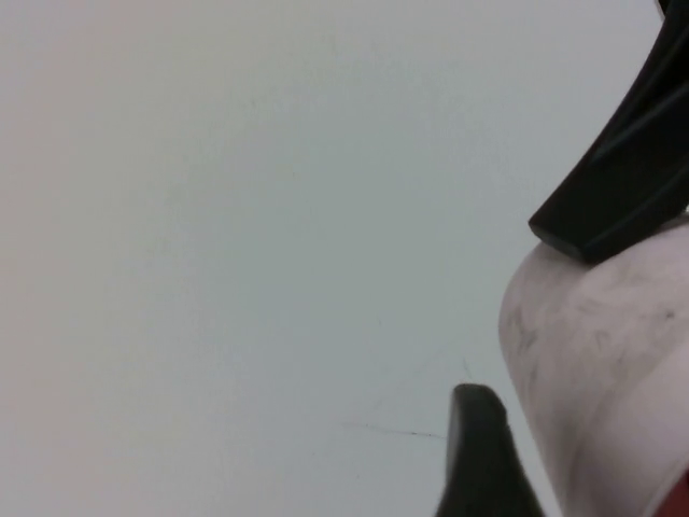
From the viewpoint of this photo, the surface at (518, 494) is 81 mm away.
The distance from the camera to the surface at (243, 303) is 421 mm.
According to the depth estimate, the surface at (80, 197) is 416 mm from the camera.
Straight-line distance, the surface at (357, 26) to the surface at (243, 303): 208 mm.
